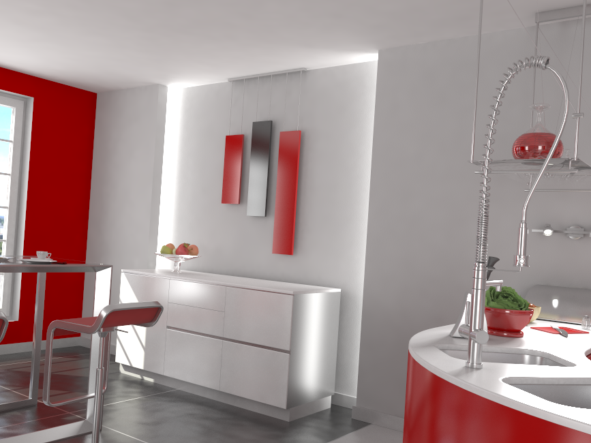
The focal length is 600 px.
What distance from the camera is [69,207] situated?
19.6ft

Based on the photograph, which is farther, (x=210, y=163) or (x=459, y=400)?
(x=210, y=163)

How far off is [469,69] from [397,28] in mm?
525

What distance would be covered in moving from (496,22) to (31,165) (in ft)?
13.9

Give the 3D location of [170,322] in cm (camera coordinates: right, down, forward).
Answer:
(-98, 79, 469)

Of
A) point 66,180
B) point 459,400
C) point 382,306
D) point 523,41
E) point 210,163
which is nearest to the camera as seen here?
point 459,400

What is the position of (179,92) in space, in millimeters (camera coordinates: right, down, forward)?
(-1111, -1237, 5789)

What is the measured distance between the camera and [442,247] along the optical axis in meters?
3.94

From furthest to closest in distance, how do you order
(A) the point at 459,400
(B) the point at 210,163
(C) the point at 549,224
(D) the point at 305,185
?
1. (B) the point at 210,163
2. (D) the point at 305,185
3. (C) the point at 549,224
4. (A) the point at 459,400

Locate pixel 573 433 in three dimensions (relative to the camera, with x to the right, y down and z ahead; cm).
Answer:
(59, 45, 130)

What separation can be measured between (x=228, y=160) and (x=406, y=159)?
1.78 meters

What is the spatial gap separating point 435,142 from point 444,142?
0.07m

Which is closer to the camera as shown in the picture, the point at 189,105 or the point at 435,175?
the point at 435,175

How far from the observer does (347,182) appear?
4.63 meters

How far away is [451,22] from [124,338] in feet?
11.4

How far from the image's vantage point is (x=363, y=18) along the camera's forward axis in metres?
3.73

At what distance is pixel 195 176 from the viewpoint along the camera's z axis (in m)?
5.60

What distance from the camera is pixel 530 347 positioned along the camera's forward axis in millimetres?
2265

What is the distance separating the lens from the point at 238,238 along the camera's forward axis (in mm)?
5240

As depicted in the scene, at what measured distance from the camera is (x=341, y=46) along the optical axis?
428cm

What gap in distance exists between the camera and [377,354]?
4157 mm

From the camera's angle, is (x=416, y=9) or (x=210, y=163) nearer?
(x=416, y=9)

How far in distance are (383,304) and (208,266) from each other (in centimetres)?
189
